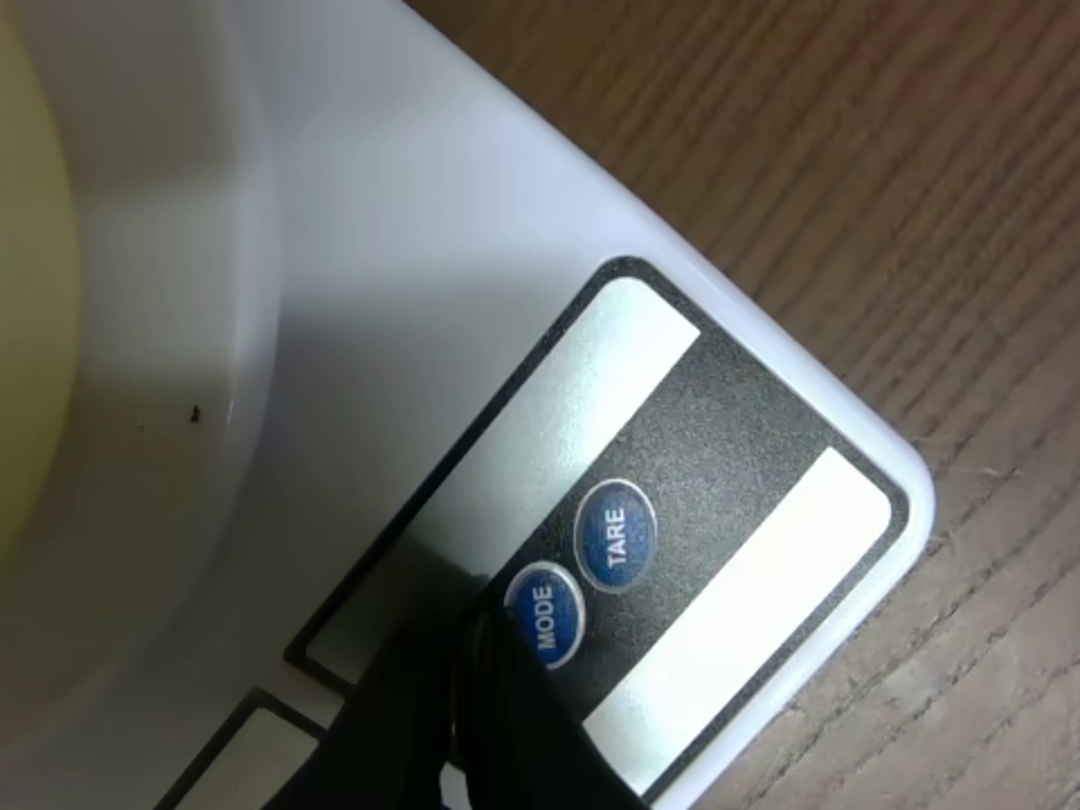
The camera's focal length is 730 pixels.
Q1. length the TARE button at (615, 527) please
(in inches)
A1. 0.6 inches

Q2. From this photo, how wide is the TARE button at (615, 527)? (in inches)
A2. 0.4 inches

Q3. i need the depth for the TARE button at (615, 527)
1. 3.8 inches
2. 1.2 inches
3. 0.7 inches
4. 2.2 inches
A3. 1

